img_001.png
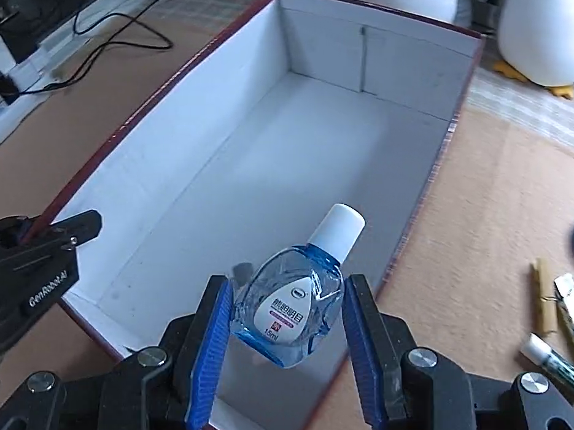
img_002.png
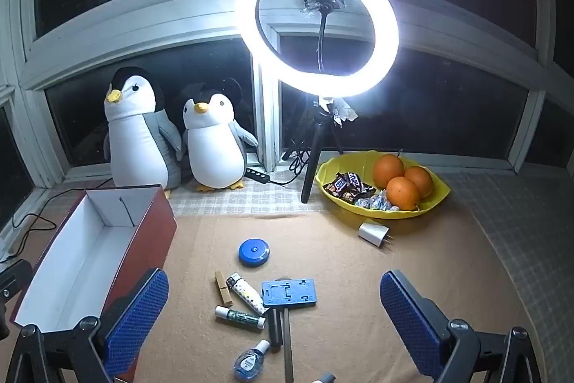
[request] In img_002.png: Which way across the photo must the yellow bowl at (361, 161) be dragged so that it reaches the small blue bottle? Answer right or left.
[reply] left
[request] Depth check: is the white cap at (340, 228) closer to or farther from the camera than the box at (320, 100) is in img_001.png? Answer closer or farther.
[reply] closer
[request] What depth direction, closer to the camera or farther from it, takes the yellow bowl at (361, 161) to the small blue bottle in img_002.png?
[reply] closer
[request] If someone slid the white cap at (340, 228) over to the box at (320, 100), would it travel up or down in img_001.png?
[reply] up
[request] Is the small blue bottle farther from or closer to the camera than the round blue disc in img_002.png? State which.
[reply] closer
